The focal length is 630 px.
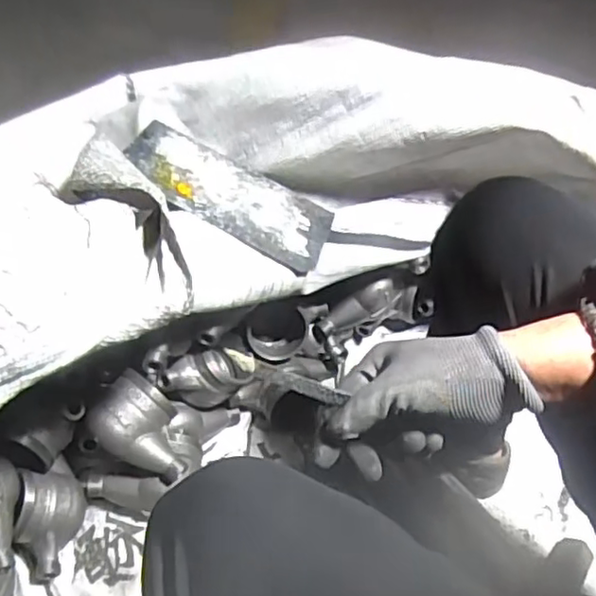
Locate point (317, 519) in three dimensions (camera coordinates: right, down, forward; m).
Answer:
(0.010, 0.116, 0.323)

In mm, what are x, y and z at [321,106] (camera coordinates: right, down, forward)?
(23, -197, 673)

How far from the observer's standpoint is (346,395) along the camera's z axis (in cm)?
40.8

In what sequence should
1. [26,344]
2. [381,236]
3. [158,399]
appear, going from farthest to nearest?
[381,236] > [158,399] > [26,344]

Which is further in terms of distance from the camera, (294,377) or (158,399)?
(158,399)

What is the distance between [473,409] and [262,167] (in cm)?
42.8

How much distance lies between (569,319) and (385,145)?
1.100 feet

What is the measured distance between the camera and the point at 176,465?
655 millimetres

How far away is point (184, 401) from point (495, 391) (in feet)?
1.408

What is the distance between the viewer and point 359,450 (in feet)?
1.339

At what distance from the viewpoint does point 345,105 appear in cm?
66.1

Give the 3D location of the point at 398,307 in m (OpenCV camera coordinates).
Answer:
(0.137, 0.015, 0.871)

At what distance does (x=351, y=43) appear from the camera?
88.2 cm

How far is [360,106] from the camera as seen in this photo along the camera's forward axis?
2.147ft

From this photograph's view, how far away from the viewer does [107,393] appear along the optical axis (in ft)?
2.178

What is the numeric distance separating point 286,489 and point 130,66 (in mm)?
1300

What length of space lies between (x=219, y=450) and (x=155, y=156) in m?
0.351

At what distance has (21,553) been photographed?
66.5 cm

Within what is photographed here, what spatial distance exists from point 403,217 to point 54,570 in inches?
21.08

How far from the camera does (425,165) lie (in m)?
0.687

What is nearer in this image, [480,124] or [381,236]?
[480,124]

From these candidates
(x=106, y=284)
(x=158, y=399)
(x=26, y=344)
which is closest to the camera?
(x=26, y=344)

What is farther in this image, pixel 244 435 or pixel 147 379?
pixel 244 435
